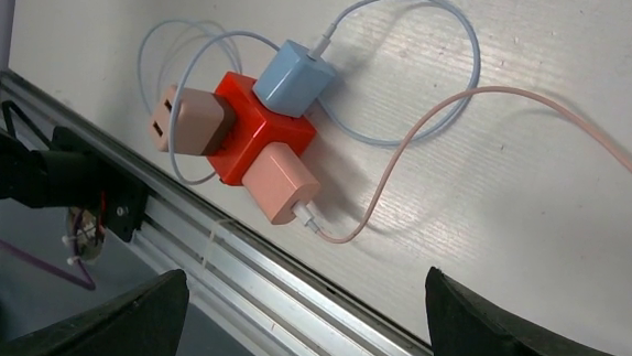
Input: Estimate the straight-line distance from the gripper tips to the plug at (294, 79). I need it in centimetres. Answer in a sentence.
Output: From the end effector fingertips to the plug at (294, 79) it is 18 cm.
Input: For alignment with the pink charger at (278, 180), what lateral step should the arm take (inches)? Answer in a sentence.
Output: The TCP must translate sideways to align with the pink charger at (278, 180), by 1 in left.
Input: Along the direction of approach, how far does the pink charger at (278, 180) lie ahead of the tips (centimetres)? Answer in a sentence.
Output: In the gripper's forward direction, the gap from the tips to the pink charger at (278, 180) measures 13 cm.
